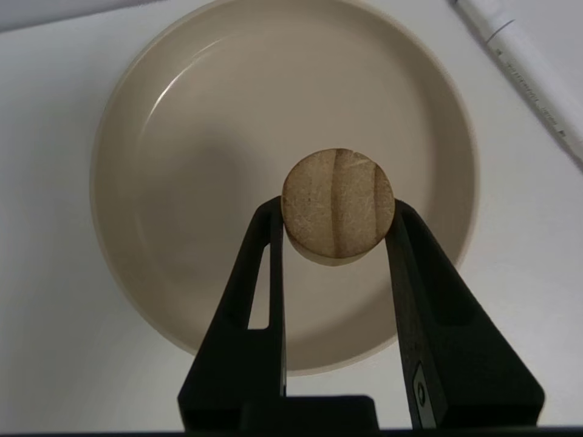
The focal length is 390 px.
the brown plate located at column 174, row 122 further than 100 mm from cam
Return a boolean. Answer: true
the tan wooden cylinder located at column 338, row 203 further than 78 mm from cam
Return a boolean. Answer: true
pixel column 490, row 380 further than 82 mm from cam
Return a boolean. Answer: false
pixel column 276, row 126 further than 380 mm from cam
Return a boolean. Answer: false
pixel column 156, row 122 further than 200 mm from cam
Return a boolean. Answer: true
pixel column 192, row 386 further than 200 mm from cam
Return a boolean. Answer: false
